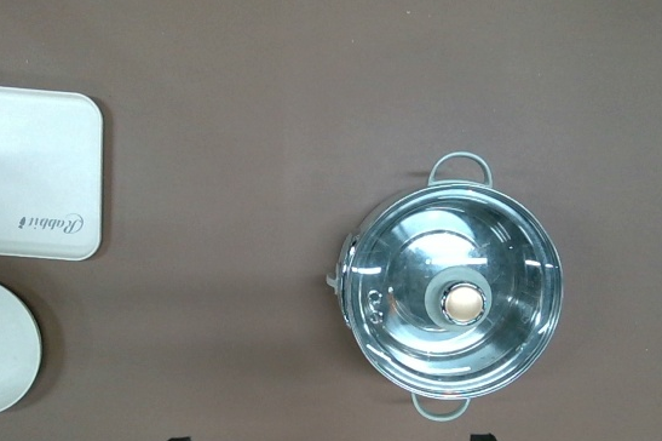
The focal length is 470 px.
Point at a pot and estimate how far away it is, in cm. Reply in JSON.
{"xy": [454, 296], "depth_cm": 46.7}
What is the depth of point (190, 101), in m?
0.618
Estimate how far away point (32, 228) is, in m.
0.633
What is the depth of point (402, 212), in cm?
51.6
